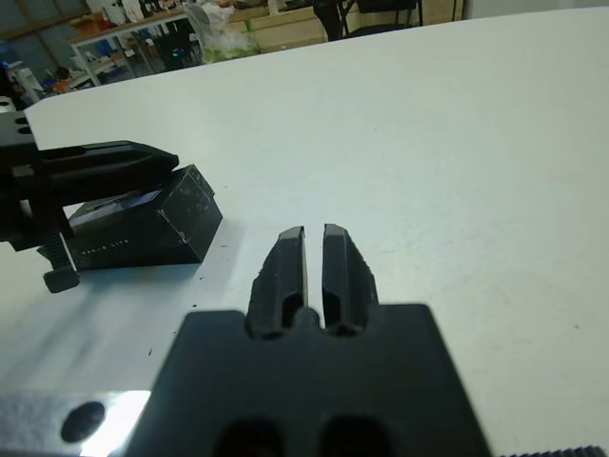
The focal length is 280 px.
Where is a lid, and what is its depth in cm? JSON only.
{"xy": [144, 224], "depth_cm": 17.1}
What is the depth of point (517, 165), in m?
0.21
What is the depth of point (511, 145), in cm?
22.4
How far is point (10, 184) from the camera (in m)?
0.14
